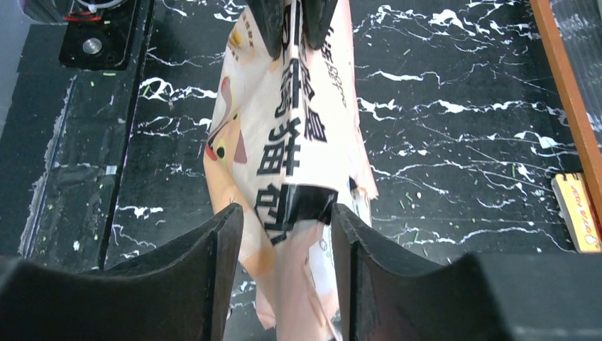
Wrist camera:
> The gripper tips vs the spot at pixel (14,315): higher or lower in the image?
higher
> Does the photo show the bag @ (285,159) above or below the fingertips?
above
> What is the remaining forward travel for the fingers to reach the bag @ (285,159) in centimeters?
1.3 cm
